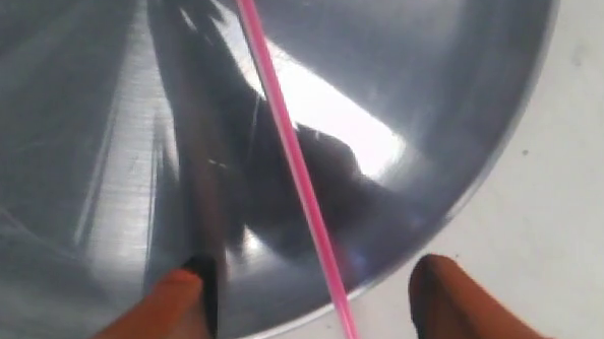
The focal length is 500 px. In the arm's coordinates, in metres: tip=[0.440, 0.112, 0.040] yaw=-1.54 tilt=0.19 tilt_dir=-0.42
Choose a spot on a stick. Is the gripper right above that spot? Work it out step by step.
Stick: pixel (286, 132)
Where the gripper would land: (306, 224)
Offset right in the image ≈ -0.008 m
Offset up in the image ≈ 0.031 m
Image right, in the arm's axes = (cos(yaw), sin(yaw)) = (cos(-1.54), sin(-1.54)) = (0.031, -1.000)
Image up, in the arm's axes = (-sin(yaw), cos(yaw)) = (1.000, 0.031)
Move = offset right × image right + offset up × image up = -0.008 × (0.031, -1.000) + 0.031 × (1.000, 0.031) = (0.031, 0.009) m
Goal = tip + move = (0.440, 0.112) + (0.031, 0.009) = (0.471, 0.121) m
Distance to move = √(0.031² + 0.009²) = 0.032 m
Lined up (within 0.02 m)? 0.032 ≥ 0.02, so no
